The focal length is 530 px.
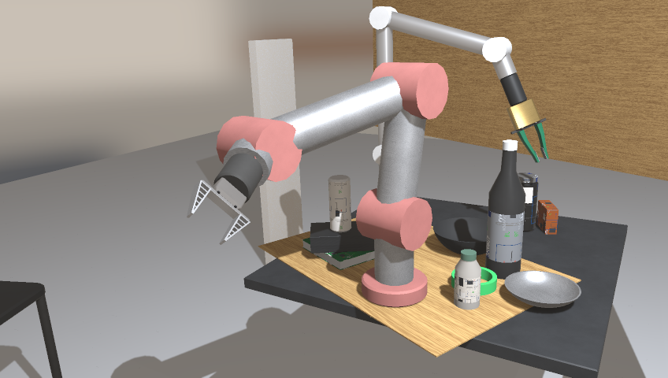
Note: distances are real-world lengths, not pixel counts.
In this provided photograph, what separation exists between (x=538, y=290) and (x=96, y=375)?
1625 millimetres

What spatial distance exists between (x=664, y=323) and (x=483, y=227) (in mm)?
1310

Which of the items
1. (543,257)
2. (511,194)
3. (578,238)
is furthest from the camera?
(578,238)

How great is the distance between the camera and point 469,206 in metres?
1.652

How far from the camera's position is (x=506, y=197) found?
1.113m

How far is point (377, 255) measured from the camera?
1.082 meters

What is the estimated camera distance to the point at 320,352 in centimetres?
204.1

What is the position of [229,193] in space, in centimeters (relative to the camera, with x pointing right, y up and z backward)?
(-16.1, -0.7, -81.5)

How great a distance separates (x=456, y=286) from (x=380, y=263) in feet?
0.516

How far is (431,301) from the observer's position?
108.3 cm

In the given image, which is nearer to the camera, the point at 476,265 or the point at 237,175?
the point at 237,175

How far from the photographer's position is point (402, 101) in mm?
993

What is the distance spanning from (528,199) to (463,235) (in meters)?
0.200

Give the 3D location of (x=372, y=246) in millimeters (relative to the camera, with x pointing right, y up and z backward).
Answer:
(93, -138, -1283)

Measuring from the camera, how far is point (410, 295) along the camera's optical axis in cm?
105.7

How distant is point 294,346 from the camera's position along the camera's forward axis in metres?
2.083

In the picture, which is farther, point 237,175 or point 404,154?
point 404,154

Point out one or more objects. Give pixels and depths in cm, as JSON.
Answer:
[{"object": "bottle", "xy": [506, 216], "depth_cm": 112.4}, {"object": "box", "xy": [547, 216], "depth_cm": 139.8}, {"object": "can", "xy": [339, 203], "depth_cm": 127.0}]
